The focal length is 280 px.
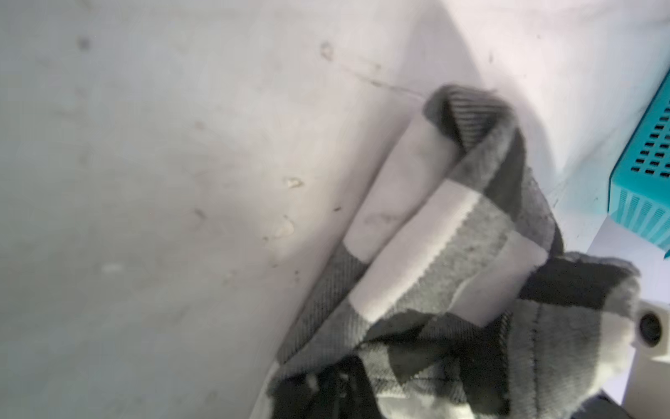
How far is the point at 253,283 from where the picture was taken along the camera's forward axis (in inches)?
2.73

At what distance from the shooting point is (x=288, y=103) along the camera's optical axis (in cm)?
5.7

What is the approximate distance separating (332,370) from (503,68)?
11.1 cm

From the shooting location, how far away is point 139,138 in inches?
1.78

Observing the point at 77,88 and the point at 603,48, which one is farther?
the point at 603,48

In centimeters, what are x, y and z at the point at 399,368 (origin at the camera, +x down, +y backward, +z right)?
(4.8, -8.9, 2.1)

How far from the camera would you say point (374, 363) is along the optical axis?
0.282ft

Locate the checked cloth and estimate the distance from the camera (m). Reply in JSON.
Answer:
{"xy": [430, 245], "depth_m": 0.064}

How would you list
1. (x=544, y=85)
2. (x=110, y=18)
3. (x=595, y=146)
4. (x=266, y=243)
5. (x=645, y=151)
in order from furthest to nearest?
(x=645, y=151), (x=595, y=146), (x=544, y=85), (x=266, y=243), (x=110, y=18)

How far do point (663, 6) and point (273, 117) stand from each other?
1.101ft

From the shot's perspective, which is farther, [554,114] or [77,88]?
[554,114]

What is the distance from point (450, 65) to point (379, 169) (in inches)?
1.38

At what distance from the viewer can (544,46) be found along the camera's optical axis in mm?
109

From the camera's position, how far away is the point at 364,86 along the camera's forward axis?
6.6 cm

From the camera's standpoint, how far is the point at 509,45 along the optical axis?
9.4 centimetres

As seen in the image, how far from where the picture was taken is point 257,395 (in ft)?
0.28

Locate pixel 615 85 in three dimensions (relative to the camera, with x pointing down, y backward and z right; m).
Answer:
(-0.090, -0.207, 0.218)
